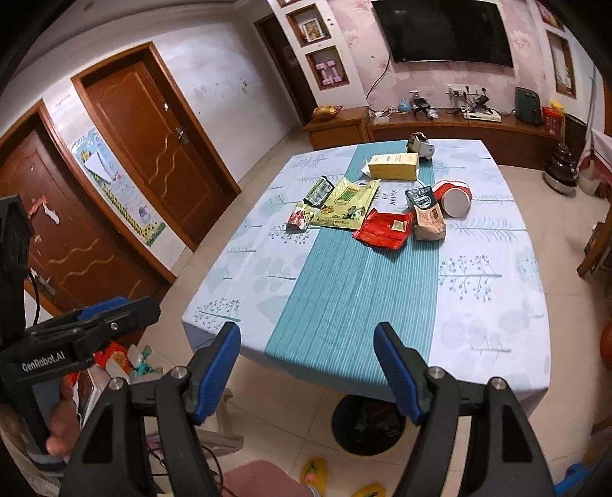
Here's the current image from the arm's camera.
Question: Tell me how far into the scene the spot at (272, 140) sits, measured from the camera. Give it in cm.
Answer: 283.4cm.

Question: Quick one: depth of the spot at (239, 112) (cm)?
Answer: 225.2cm.

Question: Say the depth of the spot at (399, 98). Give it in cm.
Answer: 153.1cm.

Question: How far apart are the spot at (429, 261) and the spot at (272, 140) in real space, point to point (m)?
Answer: 3.082m.

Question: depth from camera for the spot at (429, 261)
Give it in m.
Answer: 0.319m.

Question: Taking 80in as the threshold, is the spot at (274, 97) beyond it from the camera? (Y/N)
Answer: Y.

